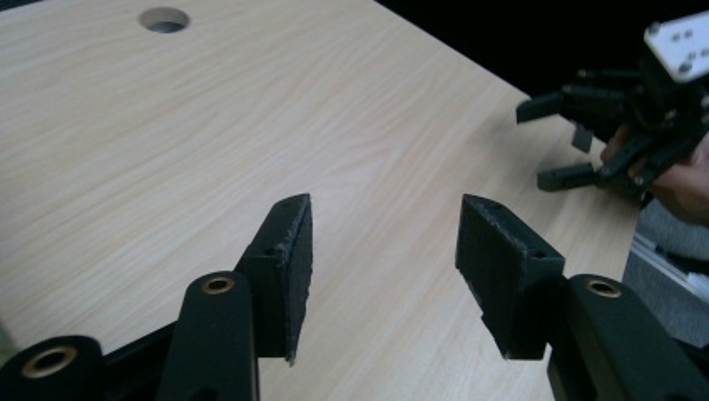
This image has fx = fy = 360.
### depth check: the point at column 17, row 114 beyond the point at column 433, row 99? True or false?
False.

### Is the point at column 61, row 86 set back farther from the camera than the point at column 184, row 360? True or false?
True.

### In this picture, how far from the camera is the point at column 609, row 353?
52 mm.

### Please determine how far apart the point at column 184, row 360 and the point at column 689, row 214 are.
422 mm.

